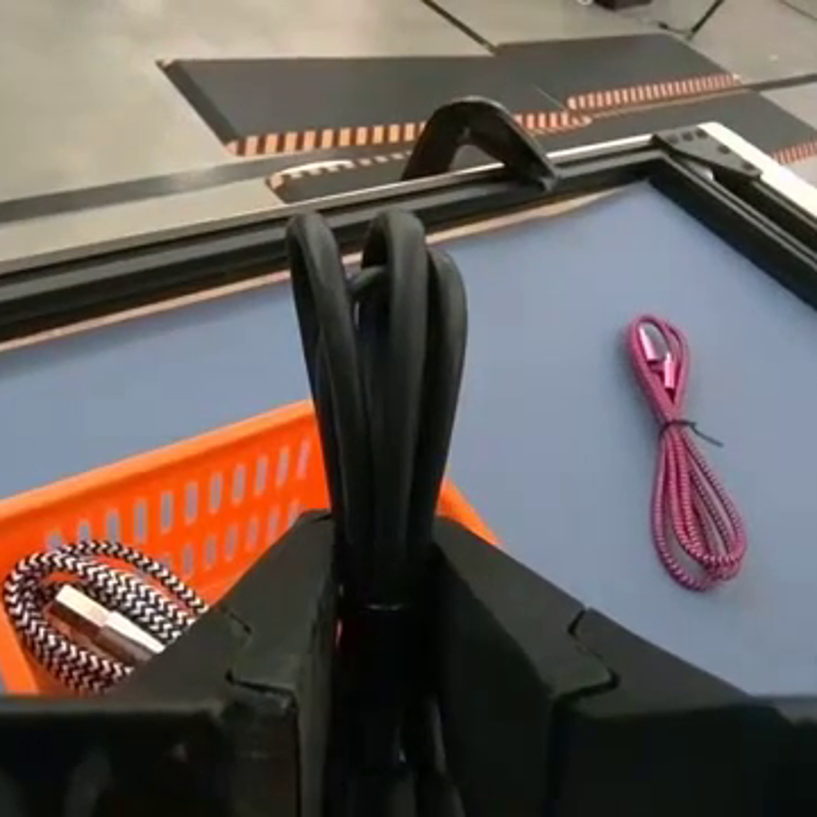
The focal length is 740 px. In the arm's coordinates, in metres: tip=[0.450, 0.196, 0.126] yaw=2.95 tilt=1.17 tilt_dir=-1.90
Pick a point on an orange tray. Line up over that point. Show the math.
Orange tray: at (198, 500)
Spot straight below the gripper: (380, 543)
Offset right in the picture: about -0.019 m
Offset up in the picture: about 0.061 m
Picture right, in the arm's axes = (cos(yaw), sin(yaw)) = (cos(2.95), sin(2.95)) = (-0.982, 0.190)
Picture up, in the arm's axes = (-sin(yaw), cos(yaw)) = (-0.190, -0.982)
Move = offset right * picture right + offset up * picture up = -0.019 * (-0.982, 0.190) + 0.061 * (-0.190, -0.982) = (0.007, -0.064) m
Target = tip + move = (0.450, 0.196) + (0.007, -0.064) = (0.457, 0.132) m
Length of the move = sqrt(0.007^2 + (-0.064)^2) = 0.064 m
Lined up already (within 0.02 m)? 0.064 >= 0.02, so no
